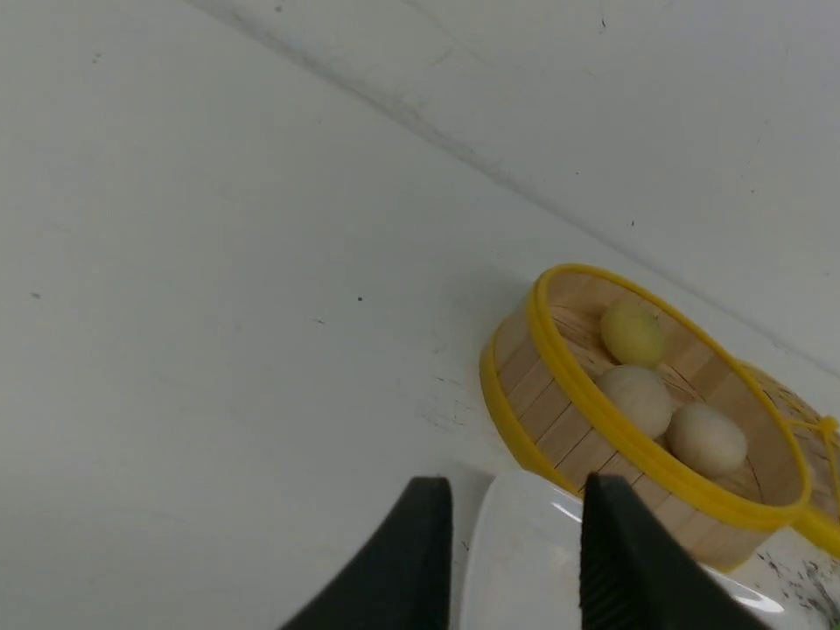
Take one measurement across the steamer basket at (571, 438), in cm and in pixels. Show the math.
Real size ≈ 22.1 cm
Edges: (497, 331), (806, 499)
Size in the image = √((806 - 497)² + (499 - 331)²) = 352 px
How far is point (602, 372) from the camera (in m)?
0.558
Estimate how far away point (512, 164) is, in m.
0.821
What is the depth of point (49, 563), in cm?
26.4
